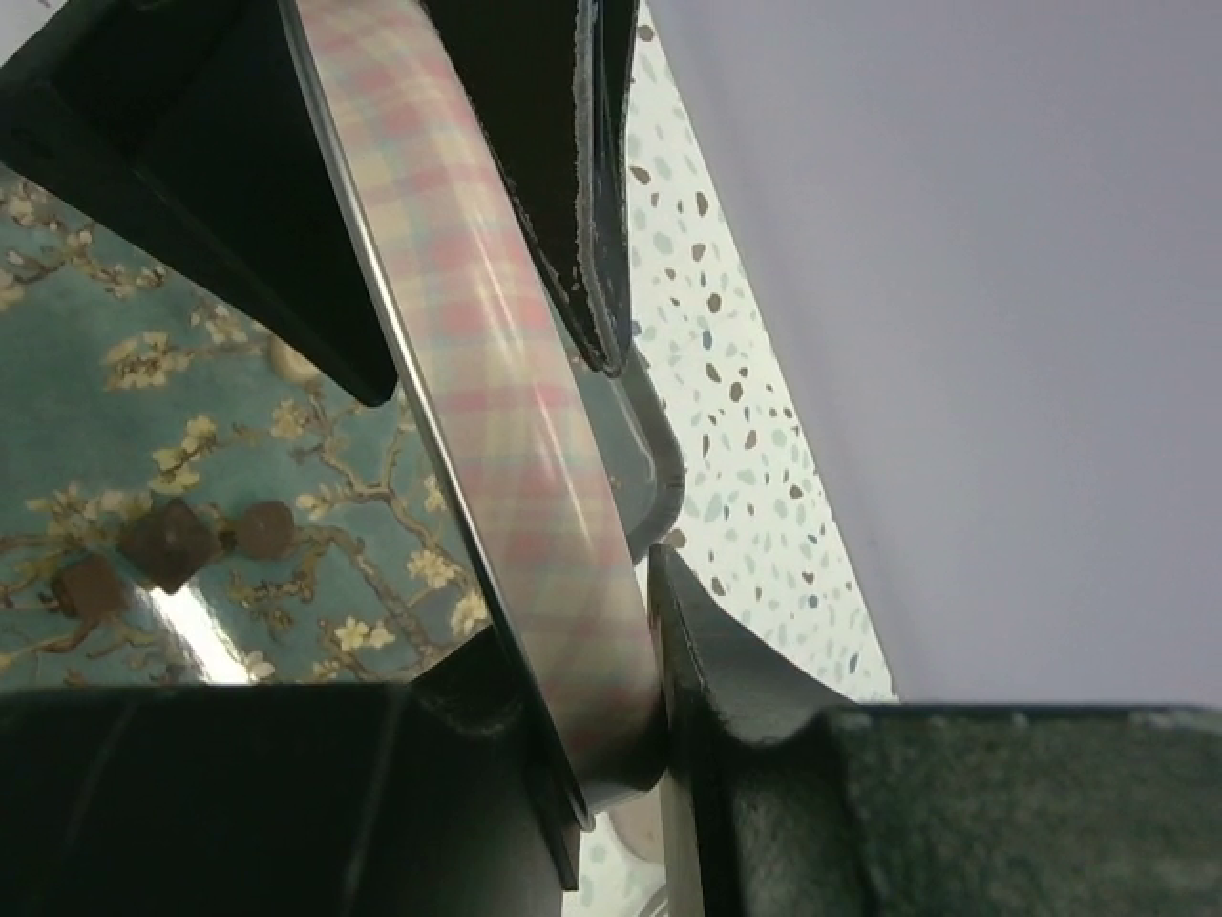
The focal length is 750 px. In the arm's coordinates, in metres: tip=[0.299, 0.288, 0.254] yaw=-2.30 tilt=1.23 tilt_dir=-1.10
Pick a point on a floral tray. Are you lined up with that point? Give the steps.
Floral tray: at (115, 383)
Going straight down, the gripper lands at: (223, 590)
Error right in the image ≈ -0.048 m
Error up in the image ≈ 0.078 m
Image right, in the arm's axes = (cos(yaw), sin(yaw)) = (cos(-2.30), sin(-2.30)) = (-0.666, -0.746)
Image up, in the arm's axes = (-sin(yaw), cos(yaw)) = (0.746, -0.666)
Move = error right * image right + error up * image up = -0.048 * (-0.666, -0.746) + 0.078 * (0.746, -0.666) = (0.090, -0.016) m
Target = tip + move = (0.299, 0.288) + (0.090, -0.016) = (0.389, 0.272) m
Distance to move = sqrt(0.090^2 + (-0.016)^2) = 0.091 m
Lined up (within 0.02 m)? 0.091 >= 0.02, so no
